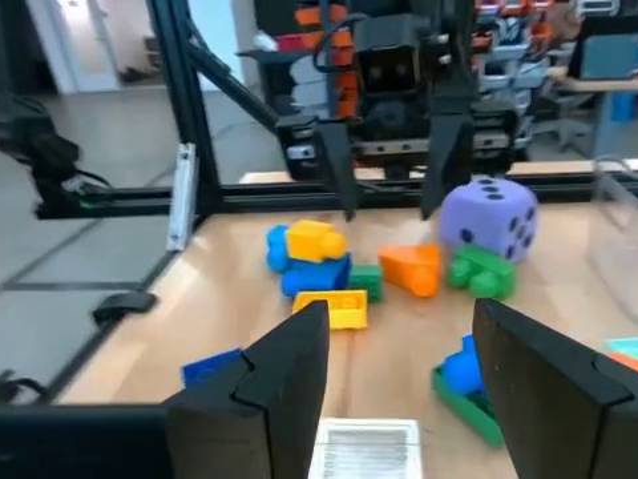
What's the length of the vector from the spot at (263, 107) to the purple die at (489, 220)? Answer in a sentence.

The distance separating the spot at (263, 107) and the purple die at (489, 220) is roughly 33.3 cm.

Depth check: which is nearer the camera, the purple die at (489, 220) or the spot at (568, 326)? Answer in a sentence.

Of the purple die at (489, 220) and the spot at (568, 326), the shallower in depth is the spot at (568, 326).

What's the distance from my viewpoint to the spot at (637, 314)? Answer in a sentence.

Seen from the camera, the spot at (637, 314) lies at a depth of 35.7 cm.

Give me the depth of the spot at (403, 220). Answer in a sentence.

The estimated depth of the spot at (403, 220) from the camera is 58.2 cm.

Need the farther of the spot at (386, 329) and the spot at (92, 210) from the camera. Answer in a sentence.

Between the spot at (386, 329) and the spot at (92, 210), the more distant from the lens is the spot at (92, 210).

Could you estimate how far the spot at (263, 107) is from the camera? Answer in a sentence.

Measured from the camera, the spot at (263, 107) is 58.2 cm away.

